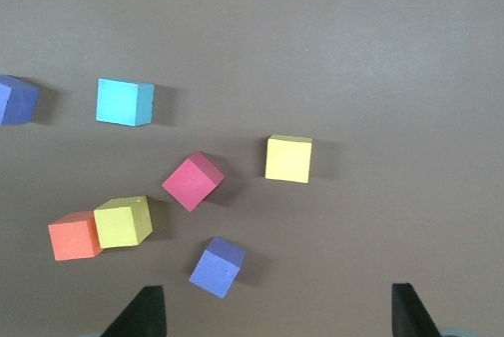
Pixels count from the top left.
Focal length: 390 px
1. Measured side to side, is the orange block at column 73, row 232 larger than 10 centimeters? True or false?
False
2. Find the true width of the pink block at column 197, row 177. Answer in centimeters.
About 7.4 centimeters across.
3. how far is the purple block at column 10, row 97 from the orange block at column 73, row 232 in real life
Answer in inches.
Just about 8.6 inches.
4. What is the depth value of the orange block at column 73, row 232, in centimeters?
It's 59.0 centimeters away.
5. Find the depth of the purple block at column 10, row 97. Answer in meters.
It's about 0.556 meters away.
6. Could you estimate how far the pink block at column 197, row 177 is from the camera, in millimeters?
Roughly 567 millimeters from the viewpoint.
